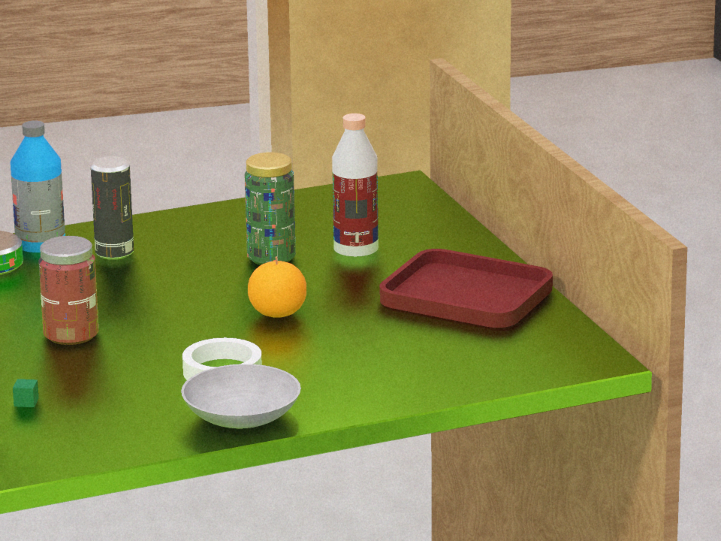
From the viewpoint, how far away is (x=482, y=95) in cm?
400.0

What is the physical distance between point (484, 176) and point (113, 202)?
1.753ft

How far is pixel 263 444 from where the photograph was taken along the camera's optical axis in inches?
133.03

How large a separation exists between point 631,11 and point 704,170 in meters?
0.73

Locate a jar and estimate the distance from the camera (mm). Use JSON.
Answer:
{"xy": [269, 208], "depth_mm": 3828}

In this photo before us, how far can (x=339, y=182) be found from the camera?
386.1cm

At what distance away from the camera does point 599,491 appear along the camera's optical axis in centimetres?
380.5

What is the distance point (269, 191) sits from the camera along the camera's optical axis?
150.33 inches

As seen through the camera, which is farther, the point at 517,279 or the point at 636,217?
the point at 517,279

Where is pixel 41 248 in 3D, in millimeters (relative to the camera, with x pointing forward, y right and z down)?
(3611, -404, -28)

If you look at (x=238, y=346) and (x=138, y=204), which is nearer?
(x=238, y=346)

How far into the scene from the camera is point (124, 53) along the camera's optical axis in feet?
21.84

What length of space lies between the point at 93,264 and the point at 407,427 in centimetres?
47.6

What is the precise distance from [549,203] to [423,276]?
0.20 meters

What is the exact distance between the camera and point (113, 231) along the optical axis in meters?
3.87

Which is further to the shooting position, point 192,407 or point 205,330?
point 205,330

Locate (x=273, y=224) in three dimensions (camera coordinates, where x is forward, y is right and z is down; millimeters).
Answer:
(3837, -117, -62)

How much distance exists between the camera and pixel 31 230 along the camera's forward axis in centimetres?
391.0
